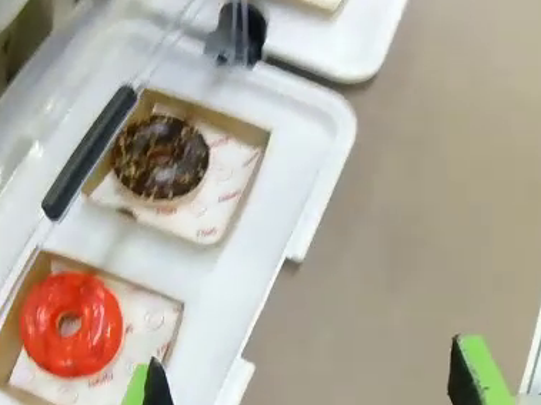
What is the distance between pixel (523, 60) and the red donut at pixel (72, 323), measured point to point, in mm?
Around 610 mm.
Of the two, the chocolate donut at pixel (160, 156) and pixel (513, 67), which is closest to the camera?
The chocolate donut at pixel (160, 156).
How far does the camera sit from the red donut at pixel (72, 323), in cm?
Around 40.9 cm.
